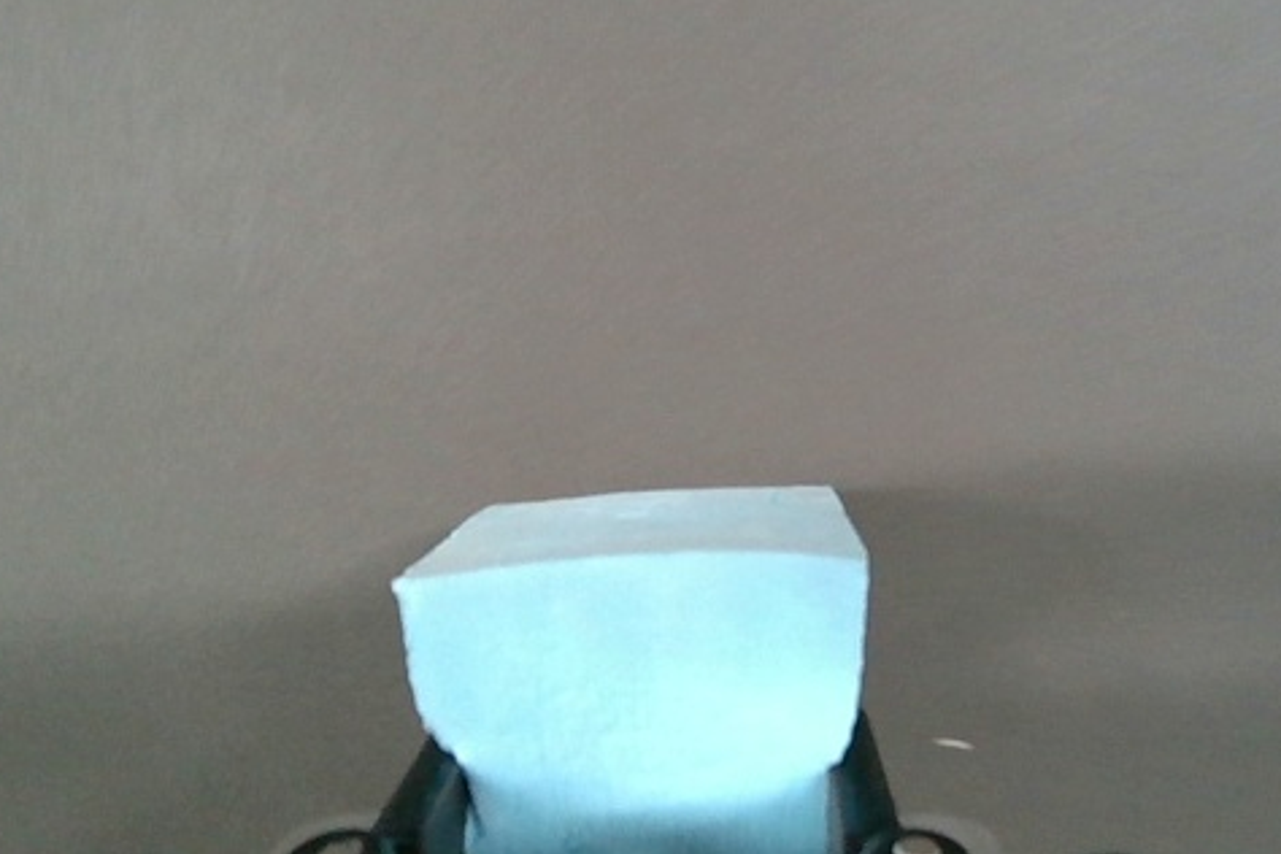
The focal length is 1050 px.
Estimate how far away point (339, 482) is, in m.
0.218
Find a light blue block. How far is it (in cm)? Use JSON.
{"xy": [636, 663], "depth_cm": 13.9}
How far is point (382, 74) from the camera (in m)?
0.212
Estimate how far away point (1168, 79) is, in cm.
21.6
